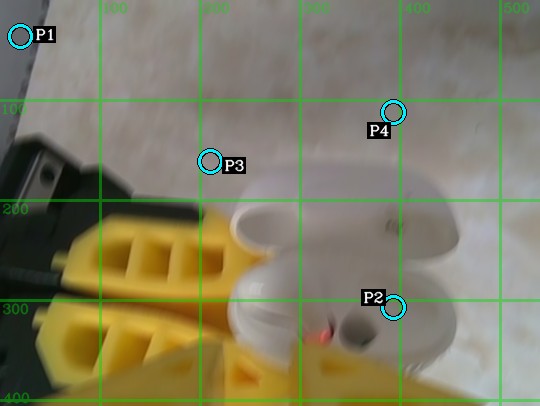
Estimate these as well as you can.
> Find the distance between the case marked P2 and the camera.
4.1 inches
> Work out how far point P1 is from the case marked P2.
26.4 inches
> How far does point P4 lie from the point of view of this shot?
14.0 inches
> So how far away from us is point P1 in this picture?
25.0 inches
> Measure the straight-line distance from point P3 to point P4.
6.4 inches
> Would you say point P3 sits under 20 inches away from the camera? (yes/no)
yes
